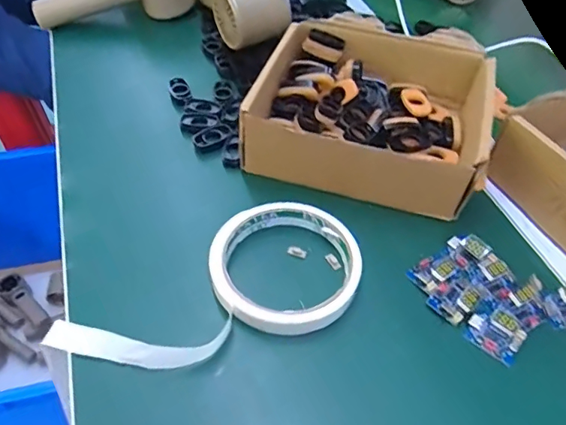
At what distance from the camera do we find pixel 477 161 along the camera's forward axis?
1.011ft

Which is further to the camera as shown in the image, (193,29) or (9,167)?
(9,167)

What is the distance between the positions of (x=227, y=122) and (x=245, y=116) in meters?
0.072

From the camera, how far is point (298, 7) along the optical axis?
20.24 inches

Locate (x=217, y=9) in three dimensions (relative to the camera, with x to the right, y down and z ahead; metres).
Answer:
(-0.059, -0.183, 0.439)

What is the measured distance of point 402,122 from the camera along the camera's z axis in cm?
38.5

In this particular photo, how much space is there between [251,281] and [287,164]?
89 millimetres

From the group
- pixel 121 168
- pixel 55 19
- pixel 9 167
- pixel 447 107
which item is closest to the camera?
pixel 121 168

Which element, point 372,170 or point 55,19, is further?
point 55,19

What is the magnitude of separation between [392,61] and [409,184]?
141 mm

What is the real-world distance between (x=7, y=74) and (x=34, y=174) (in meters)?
0.183

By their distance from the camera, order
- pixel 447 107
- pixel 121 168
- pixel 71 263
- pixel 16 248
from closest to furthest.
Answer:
pixel 71 263 → pixel 121 168 → pixel 447 107 → pixel 16 248

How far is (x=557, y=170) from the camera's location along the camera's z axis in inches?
12.56

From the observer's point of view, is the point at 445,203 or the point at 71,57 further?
the point at 71,57

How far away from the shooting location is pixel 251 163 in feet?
1.188

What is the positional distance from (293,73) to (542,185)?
205 mm

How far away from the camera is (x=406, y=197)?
33.8 cm

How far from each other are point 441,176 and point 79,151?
275 mm

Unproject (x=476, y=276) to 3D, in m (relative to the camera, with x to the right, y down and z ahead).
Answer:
(0.123, 0.041, 0.310)

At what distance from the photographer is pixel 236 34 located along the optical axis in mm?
427

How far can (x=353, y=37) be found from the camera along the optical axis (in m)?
0.408

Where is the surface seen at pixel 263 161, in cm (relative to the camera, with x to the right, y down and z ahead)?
(-1.4, -3.7, 35.5)

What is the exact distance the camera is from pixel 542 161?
328 millimetres
